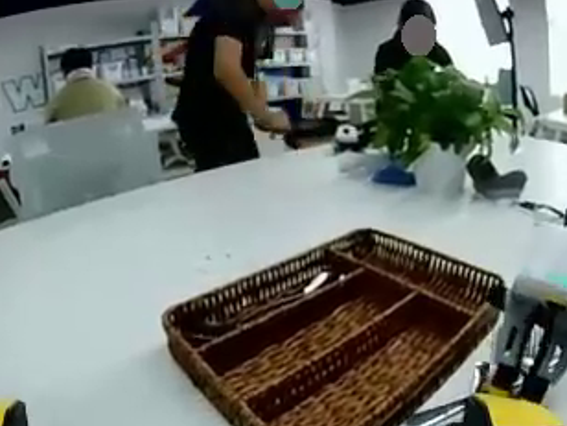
1. Which object has the greater depth, the spot at pixel (398, 128) or the spot at pixel (337, 323)?
Options: the spot at pixel (398, 128) | the spot at pixel (337, 323)
the spot at pixel (398, 128)
2. From the camera's point of view, which is nearer: the spot at pixel (74, 67) or the spot at pixel (450, 172)?
Options: the spot at pixel (450, 172) | the spot at pixel (74, 67)
the spot at pixel (450, 172)
3. I'd like to know the distance between the spot at pixel (450, 172) and the spot at pixel (269, 249).
Options: 34.3 centimetres | 50.5 centimetres | 23.2 centimetres | 74.4 centimetres
50.5 centimetres
4. Measure the straight-line distance from the spot at pixel (81, 155) to the spot at pixel (337, 323).
Options: 98.0 centimetres | 64.5 centimetres
98.0 centimetres
